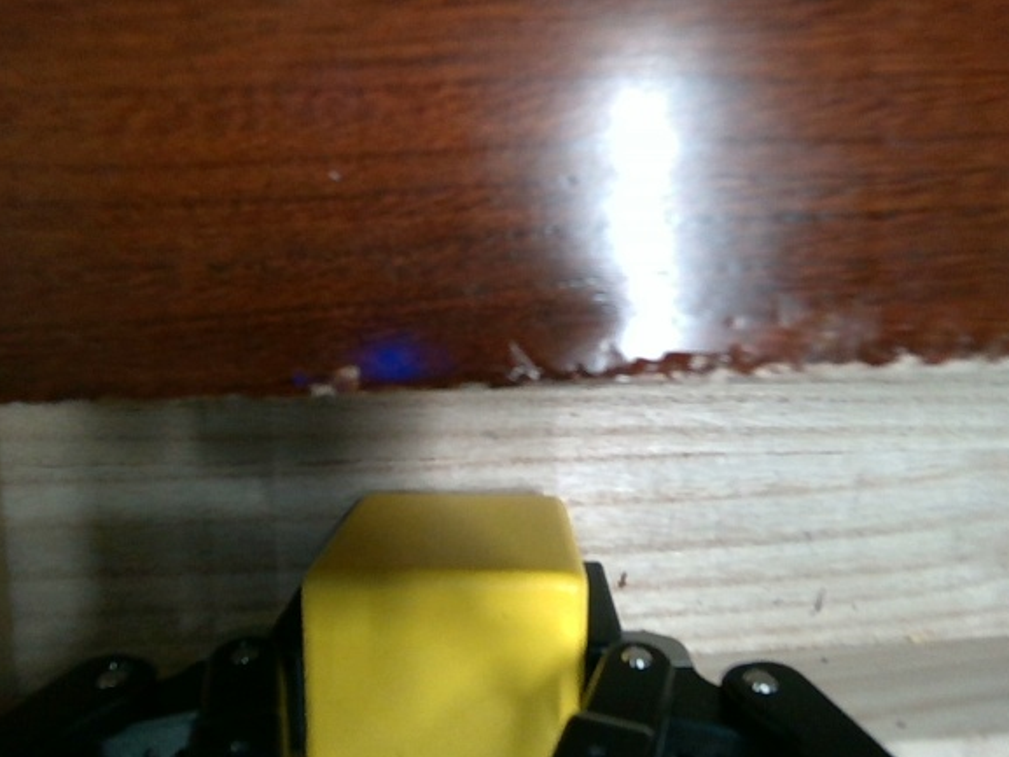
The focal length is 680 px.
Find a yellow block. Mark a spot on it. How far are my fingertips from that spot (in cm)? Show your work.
Where the fingertips would meet: at (463, 598), depth: about 16.4 cm
Yellow block: at (443, 602), depth: about 12.0 cm
Ahead = object depth - fingertip depth = 12.0 - 16.4 = -4.4 cm
Right of the fingertips: about -0.1 cm
Down from the fingertips: about -1.5 cm
Distance = sqrt(ahead^2 + right^2 + down^2) = sqrt((-4.4)^2 + (-0.1)^2 + (-1.5)^2) = 4.6 cm
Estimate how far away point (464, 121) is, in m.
0.078
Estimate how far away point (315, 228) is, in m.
0.077
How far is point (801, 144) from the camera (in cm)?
8.2
